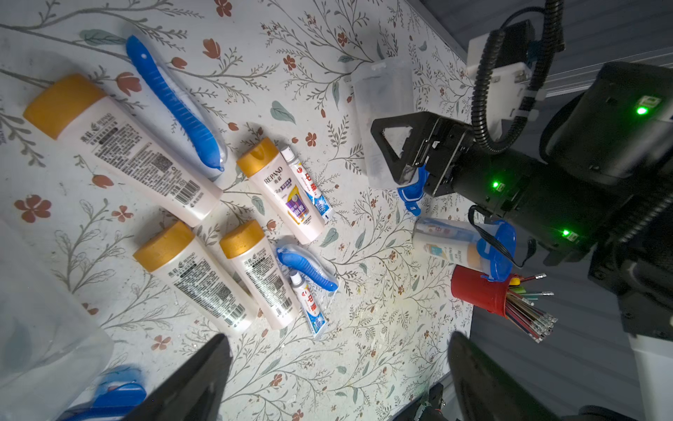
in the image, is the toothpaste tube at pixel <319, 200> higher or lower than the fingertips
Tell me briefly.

In the image, the toothpaste tube at pixel <319, 200> appears higher than the fingertips.

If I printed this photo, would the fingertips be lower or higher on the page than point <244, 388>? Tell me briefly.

In the photo, the fingertips appear higher than point <244, 388>.

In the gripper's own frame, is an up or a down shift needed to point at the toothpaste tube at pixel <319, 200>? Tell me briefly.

The gripper should go down.

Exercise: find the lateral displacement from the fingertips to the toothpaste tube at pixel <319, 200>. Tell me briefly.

0.020 m to the left, more or less.

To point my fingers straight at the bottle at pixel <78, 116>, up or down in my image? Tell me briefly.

The answer is up.

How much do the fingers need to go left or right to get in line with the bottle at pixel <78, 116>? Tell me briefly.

Best guess: 0.170 m to the left.

